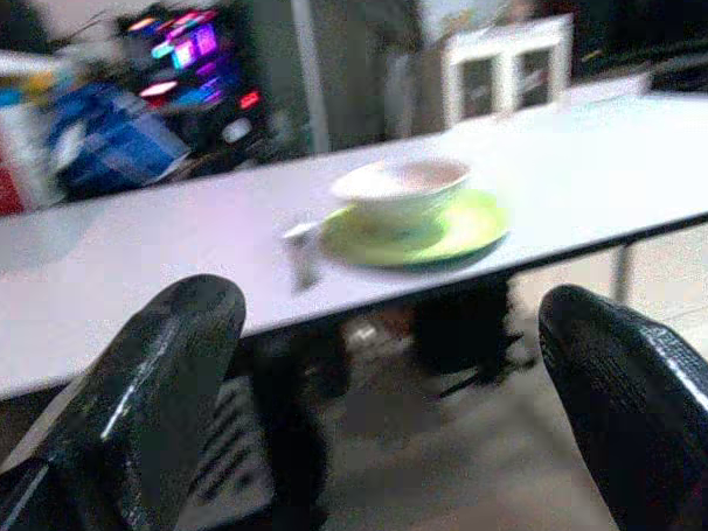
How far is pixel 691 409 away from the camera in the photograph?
6.1 cm

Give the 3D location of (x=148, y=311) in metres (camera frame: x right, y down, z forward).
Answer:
(-0.034, 0.008, 0.079)

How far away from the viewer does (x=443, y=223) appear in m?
0.543

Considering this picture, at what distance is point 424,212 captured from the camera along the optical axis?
19.97 inches

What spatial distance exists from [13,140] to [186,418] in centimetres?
110.1

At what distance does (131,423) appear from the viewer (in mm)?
61

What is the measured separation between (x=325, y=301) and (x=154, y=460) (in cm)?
37.2

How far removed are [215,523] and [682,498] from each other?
2.805 feet

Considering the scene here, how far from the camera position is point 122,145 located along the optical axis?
102.3 centimetres

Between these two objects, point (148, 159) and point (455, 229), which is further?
point (148, 159)

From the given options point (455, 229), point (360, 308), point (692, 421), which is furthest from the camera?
point (455, 229)

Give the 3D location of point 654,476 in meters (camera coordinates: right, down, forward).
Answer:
(0.042, 0.029, 0.066)

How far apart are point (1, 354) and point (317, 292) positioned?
288 mm

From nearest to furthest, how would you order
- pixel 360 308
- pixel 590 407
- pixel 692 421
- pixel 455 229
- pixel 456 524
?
pixel 692 421
pixel 590 407
pixel 360 308
pixel 455 229
pixel 456 524

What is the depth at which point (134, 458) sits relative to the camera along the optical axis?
0.061 metres

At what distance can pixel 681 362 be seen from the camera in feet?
0.218

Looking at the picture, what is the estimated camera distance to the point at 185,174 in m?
1.100

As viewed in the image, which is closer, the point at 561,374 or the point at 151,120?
the point at 561,374

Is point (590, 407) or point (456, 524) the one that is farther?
point (456, 524)

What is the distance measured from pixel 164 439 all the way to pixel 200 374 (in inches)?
0.54

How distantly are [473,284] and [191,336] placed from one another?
400 mm

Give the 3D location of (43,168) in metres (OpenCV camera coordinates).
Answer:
(-0.635, -0.199, 0.970)

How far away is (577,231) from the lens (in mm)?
508
